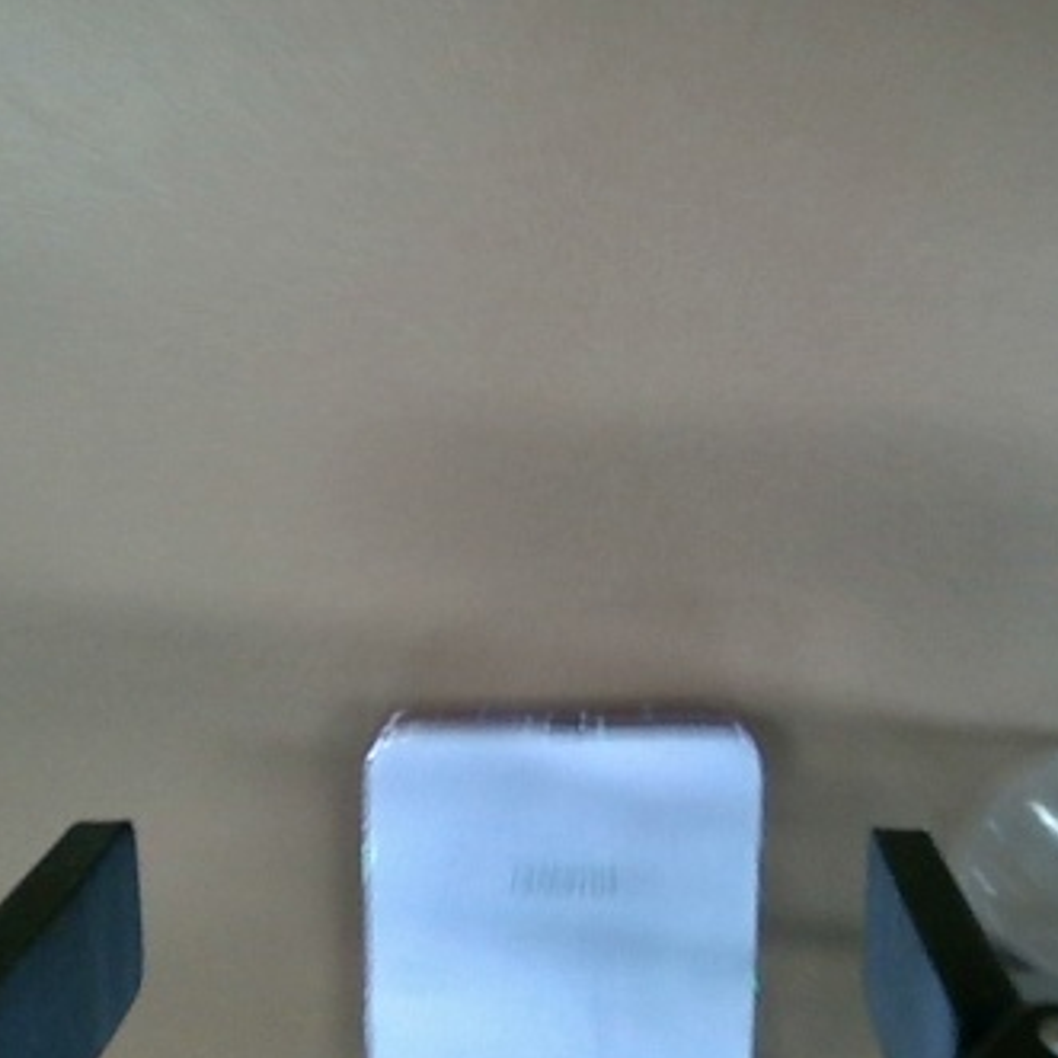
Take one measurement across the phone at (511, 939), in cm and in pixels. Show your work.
Real size ≈ 7.6 cm
Edge pixels: (365, 939), (759, 939)
Apparent size = 759 - 365 = 394 px
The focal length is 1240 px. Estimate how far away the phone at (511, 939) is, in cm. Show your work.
Depth = focal length · real size / apparent size = 1240 · 7.6 / 394 = 23.9 cm
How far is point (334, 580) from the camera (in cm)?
24.2
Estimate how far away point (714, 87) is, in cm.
23.9
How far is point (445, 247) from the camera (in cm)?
23.8
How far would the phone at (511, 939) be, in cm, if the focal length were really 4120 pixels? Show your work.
Depth = focal length · real size / apparent size = 4120 · 7.6 / 394 = 79.5 cm
